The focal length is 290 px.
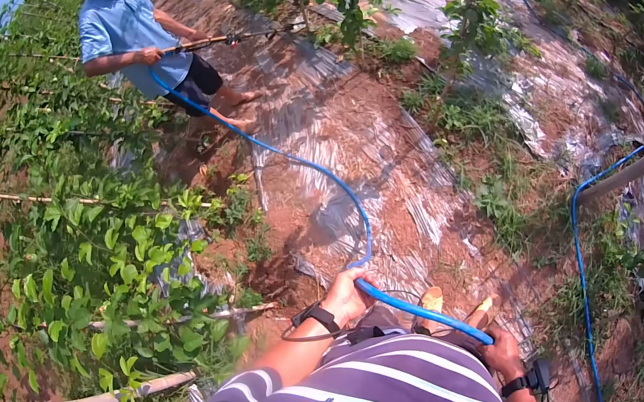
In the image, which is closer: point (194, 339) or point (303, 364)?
point (303, 364)

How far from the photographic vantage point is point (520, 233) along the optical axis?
114.6cm

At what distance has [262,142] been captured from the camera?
1.696m

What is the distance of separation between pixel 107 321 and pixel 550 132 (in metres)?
2.340

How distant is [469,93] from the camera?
150.8cm

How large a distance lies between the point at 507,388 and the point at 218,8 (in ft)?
11.760

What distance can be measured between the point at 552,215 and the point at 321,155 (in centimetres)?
128.1

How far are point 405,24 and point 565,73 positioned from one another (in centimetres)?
126.5

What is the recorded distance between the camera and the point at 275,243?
1.530 metres

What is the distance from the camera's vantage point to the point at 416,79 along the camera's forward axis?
1.611 metres

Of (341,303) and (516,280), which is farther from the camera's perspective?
(516,280)

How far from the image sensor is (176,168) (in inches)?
71.72

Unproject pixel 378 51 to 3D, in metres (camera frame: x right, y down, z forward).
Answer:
(0.366, -0.992, 1.730)

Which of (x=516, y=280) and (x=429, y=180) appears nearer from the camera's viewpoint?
(x=516, y=280)

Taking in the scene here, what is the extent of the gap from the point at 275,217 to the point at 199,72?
3.036 feet

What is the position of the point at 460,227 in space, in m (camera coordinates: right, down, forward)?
(0.663, 0.124, 1.290)

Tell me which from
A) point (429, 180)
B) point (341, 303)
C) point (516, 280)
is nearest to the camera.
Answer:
point (341, 303)

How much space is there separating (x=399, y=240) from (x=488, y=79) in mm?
1131

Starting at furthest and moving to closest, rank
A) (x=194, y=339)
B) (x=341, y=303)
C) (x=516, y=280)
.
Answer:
(x=516, y=280) > (x=194, y=339) > (x=341, y=303)

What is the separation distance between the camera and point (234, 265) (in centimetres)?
155.8

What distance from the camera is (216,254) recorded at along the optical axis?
1598mm

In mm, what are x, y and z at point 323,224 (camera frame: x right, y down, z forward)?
(7, 120, 1475)

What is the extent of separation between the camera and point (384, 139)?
5.151ft
